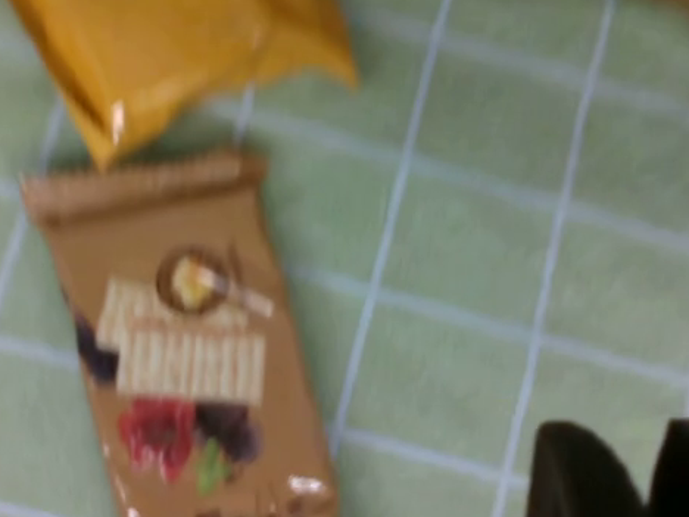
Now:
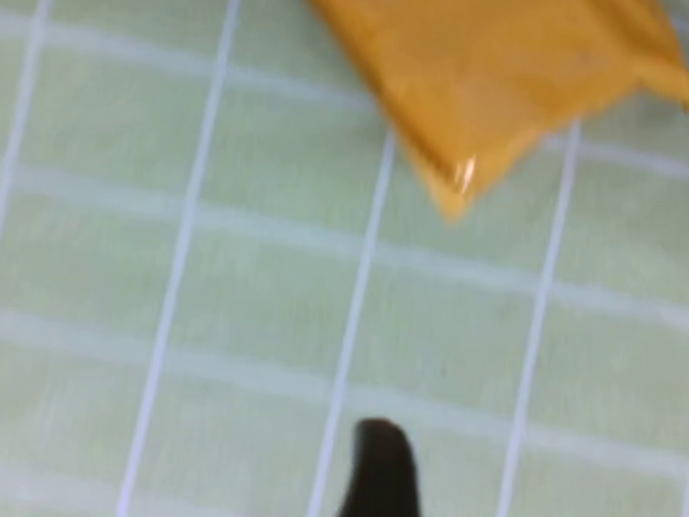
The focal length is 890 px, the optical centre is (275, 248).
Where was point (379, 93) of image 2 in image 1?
[39, 40]
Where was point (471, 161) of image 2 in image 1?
[119, 107]
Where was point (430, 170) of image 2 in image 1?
[83, 116]
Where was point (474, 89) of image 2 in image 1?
[128, 43]
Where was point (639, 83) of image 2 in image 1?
[291, 55]
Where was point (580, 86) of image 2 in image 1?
[230, 50]
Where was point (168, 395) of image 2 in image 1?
out of view
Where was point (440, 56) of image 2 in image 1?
[98, 10]
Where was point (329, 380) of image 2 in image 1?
out of view
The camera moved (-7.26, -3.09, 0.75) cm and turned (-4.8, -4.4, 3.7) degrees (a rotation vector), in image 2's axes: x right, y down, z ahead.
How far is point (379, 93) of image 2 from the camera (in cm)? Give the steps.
In image 1: (39, 40)
Lens distortion: small
Corrected for the turn = (39, 40) rotated by (4.8, 4.4, -3.7) degrees = (91, -22)
Disparity in x = 91 - 379 = -288 px
Pixels from centre = 91 - 275 = -184 px
Depth = (focal length * move right - pixels from centre * move ahead) / disparity = (890 * (-7.26) - (-184) * 0.75) / (-288) = (-6461.4 - (-138)) / (-288) = -6323.4 / (-288) = 22.0 cm
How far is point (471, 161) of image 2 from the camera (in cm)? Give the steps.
In image 1: (119, 107)
Lens distortion: small
Corrected for the turn = (119, 107) rotated by (4.8, 4.4, -3.7) degrees = (175, 40)
Disparity in x = 175 - 471 = -296 px
Pixels from centre = 175 - 275 = -100 px
Depth = (focal length * move right - pixels from centre * move ahead) / disparity = (890 * (-7.26) - (-100) * 0.75) / (-296) = (-6461.4 - (-75)) / (-296) = -6386.4 / (-296) = 21.6 cm
